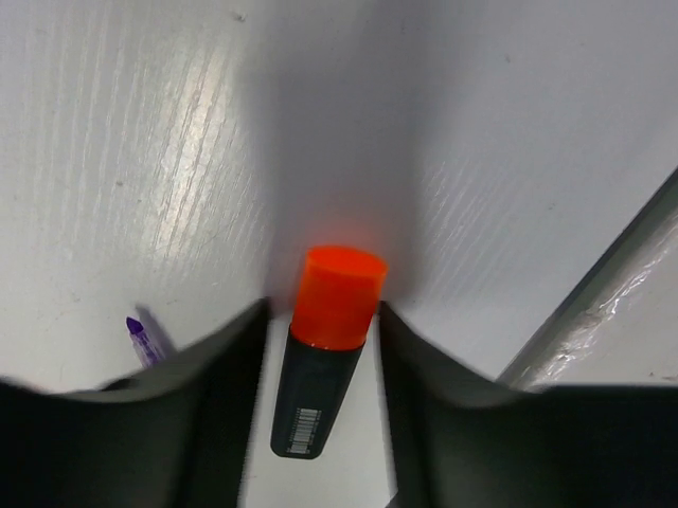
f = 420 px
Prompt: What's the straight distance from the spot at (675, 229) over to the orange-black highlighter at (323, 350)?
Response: Looks like 12.2 cm.

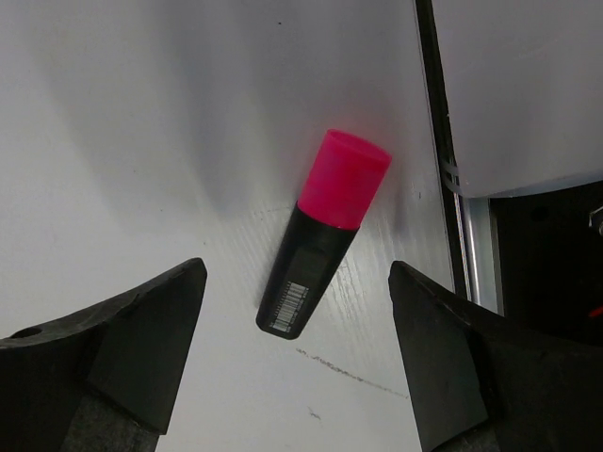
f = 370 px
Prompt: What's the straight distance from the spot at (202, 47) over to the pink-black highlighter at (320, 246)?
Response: Looks like 8.7 cm.

